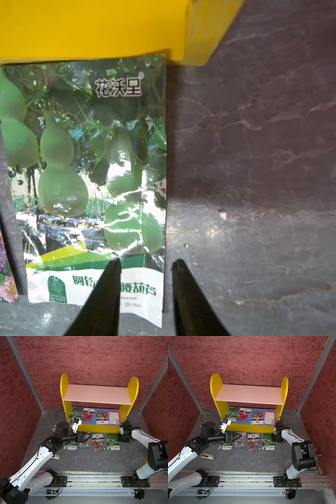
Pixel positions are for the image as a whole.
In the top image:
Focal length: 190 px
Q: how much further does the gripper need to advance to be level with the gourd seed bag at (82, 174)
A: 2.1 inches
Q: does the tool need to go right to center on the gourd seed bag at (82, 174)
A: no
